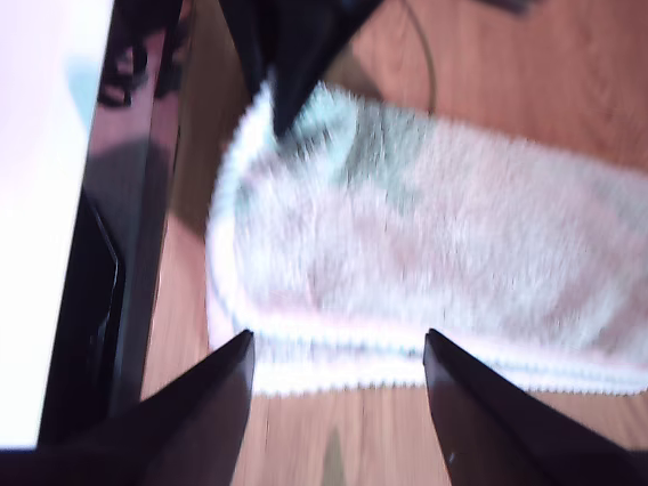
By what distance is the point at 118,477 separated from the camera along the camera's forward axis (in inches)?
2.60

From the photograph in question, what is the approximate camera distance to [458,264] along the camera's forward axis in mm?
258

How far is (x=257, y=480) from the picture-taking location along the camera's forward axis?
0.662 feet

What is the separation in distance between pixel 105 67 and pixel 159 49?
26 millimetres

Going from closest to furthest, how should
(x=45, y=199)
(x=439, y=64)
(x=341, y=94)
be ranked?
(x=45, y=199) → (x=341, y=94) → (x=439, y=64)

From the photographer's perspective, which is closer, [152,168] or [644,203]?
[152,168]

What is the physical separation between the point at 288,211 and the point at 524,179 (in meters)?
0.15

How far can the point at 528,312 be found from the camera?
266mm

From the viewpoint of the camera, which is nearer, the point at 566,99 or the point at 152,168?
the point at 152,168

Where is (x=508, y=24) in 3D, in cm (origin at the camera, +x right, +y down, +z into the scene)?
(12.4, -14.7, 34.5)

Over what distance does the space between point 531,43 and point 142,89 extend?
0.26 metres

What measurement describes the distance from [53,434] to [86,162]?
0.336 feet

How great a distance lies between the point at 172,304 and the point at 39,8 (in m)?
0.13

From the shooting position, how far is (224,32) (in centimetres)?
25.3

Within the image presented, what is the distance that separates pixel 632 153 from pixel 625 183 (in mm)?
56

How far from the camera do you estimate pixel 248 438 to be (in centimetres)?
20.5

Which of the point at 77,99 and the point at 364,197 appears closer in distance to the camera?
the point at 77,99

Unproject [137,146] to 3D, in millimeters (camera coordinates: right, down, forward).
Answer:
(-79, -41, 220)

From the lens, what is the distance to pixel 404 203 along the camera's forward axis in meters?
0.26

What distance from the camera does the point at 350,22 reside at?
207mm

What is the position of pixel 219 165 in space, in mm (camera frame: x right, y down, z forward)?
(-47, -35, 232)

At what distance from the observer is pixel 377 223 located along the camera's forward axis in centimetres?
24.7

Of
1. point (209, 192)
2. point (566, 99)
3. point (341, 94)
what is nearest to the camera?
point (209, 192)
